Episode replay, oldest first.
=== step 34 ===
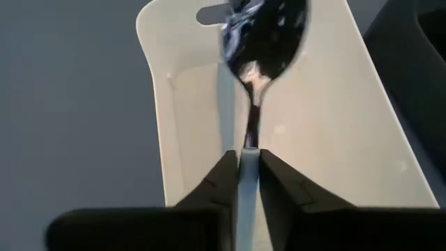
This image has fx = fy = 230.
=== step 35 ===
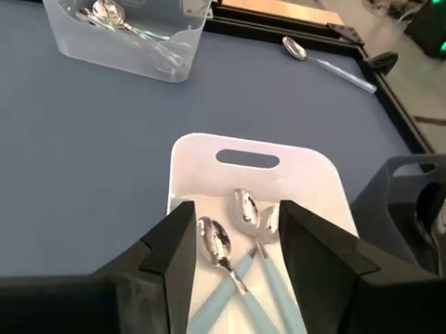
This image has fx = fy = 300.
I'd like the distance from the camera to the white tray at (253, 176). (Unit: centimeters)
28.6 cm
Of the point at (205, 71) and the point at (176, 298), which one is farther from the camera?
the point at (205, 71)
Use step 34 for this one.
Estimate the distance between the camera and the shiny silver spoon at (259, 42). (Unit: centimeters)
9.5 cm
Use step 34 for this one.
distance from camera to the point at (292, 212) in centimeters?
6.2 cm
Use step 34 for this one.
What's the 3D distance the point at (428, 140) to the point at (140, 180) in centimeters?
25.1 cm
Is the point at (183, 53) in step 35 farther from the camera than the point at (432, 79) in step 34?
yes
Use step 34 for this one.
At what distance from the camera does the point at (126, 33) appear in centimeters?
24.2 cm
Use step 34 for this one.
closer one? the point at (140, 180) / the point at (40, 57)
the point at (140, 180)
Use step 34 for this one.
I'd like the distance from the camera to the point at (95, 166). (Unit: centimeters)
19.8 cm
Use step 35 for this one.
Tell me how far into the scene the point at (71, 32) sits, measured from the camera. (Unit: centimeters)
36.0 cm
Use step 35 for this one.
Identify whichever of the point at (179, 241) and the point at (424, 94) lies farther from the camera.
the point at (424, 94)
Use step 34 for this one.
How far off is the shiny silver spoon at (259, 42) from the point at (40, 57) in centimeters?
25.2 cm
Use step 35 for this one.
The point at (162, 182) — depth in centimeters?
30.5 cm
